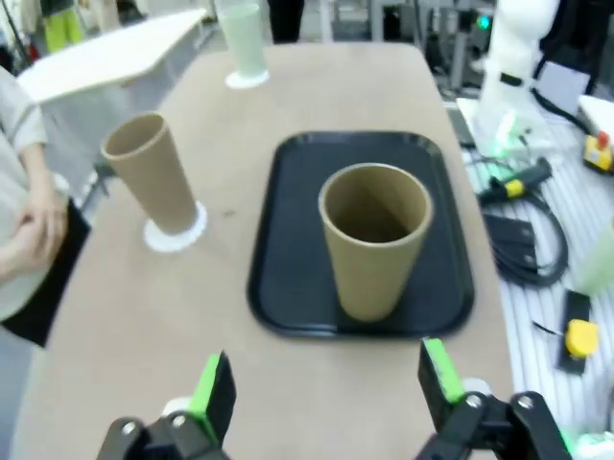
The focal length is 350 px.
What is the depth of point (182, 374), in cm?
35.6
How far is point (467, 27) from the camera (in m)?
1.681
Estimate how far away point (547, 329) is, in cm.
47.1
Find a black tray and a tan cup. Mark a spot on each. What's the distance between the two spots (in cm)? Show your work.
Black tray: at (291, 285), depth ~ 41.1 cm
Tan cup: at (156, 179), depth ~ 38.6 cm
Gap across the image ~ 20.3 cm
Depth gap = 41.1 - 38.6 = 2.5 cm
Straight-line distance = sqrt(gap across the image**2 + depth gap**2) = sqrt(20.3**2 + 2.5**2) = 20.5 cm
